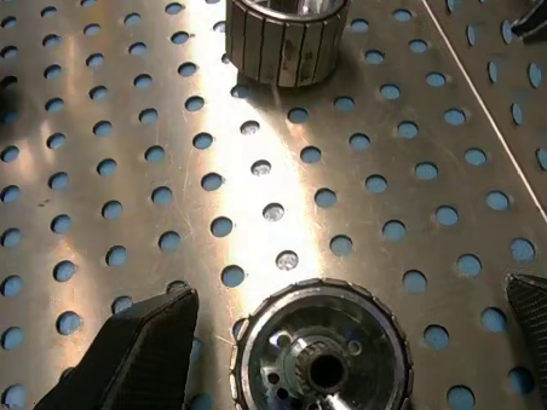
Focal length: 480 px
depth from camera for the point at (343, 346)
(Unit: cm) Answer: 9
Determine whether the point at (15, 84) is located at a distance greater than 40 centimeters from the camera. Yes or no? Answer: No
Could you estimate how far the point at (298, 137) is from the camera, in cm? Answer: 14
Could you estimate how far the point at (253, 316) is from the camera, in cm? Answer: 10
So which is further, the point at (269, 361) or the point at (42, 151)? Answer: point at (42, 151)
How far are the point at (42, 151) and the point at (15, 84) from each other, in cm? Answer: 3
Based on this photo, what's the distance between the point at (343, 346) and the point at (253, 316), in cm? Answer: 2
